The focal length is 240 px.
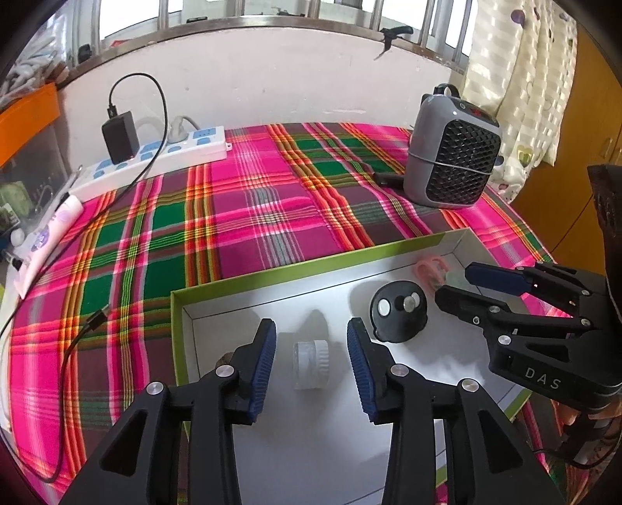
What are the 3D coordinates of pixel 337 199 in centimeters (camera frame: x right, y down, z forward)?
(2.7, -6.6, 23.9)

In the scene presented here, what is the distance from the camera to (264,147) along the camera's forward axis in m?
0.311

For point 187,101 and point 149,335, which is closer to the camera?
point 149,335

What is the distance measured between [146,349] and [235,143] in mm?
305

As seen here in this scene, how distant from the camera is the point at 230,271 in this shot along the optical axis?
17.3 cm

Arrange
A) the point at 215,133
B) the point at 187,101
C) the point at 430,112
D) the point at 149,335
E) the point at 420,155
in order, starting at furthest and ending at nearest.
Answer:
the point at 187,101 > the point at 215,133 > the point at 420,155 > the point at 430,112 > the point at 149,335

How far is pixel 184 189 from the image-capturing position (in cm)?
23.4

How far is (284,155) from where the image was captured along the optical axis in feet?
0.975

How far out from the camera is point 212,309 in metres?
0.142

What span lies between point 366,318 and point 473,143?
205mm

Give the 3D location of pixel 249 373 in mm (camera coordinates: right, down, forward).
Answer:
(-22, 39, 77)

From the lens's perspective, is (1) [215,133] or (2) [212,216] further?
(1) [215,133]

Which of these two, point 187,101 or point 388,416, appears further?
point 187,101

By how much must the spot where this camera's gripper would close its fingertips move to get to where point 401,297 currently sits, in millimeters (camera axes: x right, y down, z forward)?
(59, -13, 17)

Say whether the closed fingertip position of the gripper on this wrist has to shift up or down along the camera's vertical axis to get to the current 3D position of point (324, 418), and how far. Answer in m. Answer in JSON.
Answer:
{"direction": "down", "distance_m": 0.054}

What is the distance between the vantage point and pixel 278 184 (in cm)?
25.0

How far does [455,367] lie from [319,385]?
4.05 inches

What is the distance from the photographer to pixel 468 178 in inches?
8.31

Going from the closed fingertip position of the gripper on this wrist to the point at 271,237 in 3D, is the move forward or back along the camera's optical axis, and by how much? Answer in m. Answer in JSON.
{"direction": "forward", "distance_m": 0.066}

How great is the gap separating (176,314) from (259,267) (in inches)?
2.97

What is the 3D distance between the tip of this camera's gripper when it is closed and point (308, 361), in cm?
2.1

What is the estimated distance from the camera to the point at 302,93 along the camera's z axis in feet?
1.272

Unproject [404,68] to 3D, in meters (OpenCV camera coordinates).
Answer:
(0.214, -0.447, 0.381)

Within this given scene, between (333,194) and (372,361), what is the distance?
0.195 m

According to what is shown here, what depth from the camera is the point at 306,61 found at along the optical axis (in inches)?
13.17

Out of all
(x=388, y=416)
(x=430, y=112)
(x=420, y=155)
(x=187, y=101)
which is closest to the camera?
(x=388, y=416)

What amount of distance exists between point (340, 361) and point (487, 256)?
0.504 feet
